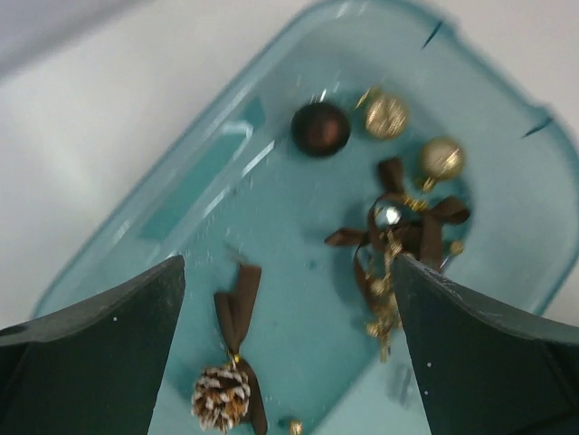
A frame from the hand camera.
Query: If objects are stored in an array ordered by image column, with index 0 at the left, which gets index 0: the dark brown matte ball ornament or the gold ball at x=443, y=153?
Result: the dark brown matte ball ornament
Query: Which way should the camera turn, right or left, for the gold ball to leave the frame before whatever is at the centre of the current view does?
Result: left
